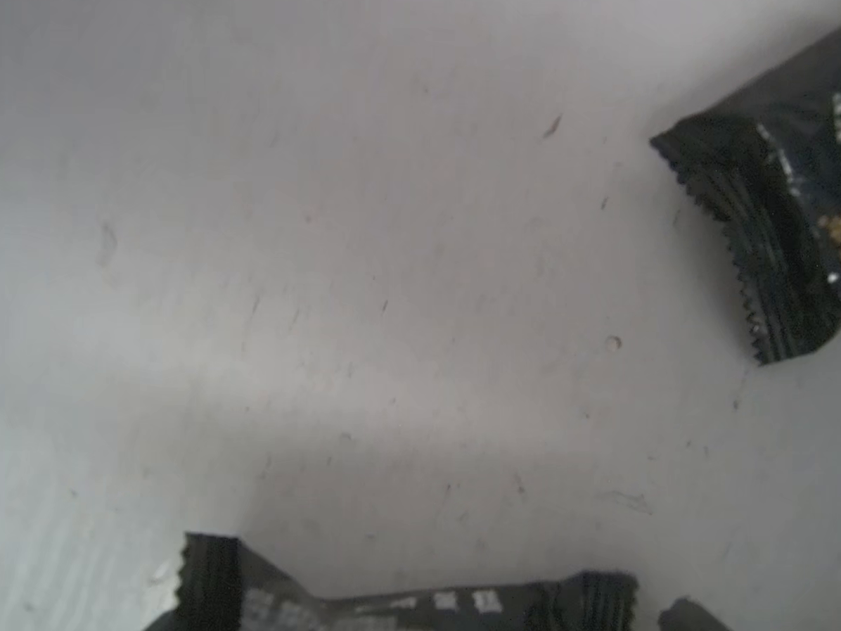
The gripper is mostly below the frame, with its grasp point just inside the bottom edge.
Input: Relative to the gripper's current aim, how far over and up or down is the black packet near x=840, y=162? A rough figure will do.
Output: right by 8 cm; up by 8 cm
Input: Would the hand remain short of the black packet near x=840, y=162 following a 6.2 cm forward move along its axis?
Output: no
